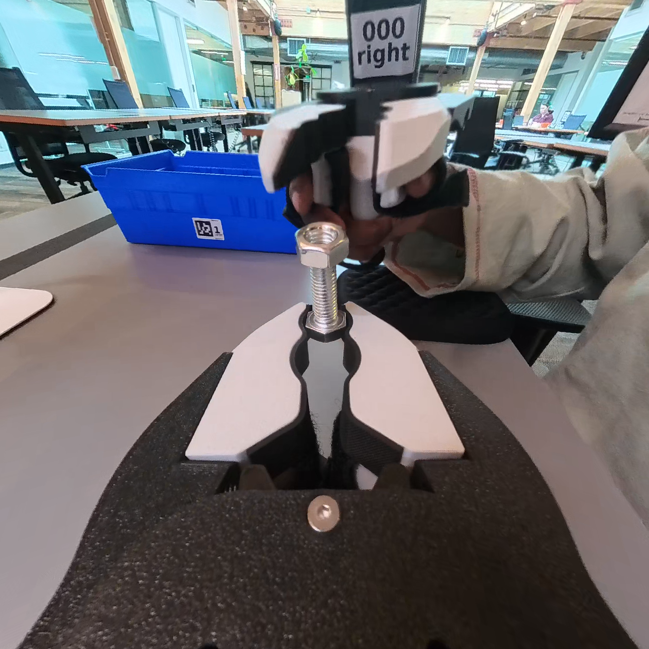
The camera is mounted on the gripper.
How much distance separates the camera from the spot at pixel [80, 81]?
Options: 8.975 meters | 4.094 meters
4.094 meters
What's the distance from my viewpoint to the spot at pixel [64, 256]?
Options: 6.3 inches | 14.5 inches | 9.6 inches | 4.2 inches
14.5 inches
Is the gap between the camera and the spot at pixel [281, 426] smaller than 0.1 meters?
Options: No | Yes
Yes
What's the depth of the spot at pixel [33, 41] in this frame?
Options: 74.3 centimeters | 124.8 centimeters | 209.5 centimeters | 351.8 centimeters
351.8 centimeters
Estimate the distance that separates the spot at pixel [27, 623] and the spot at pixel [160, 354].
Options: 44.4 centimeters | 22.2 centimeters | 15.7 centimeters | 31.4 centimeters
15.7 centimeters
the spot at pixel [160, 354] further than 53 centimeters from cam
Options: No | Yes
No
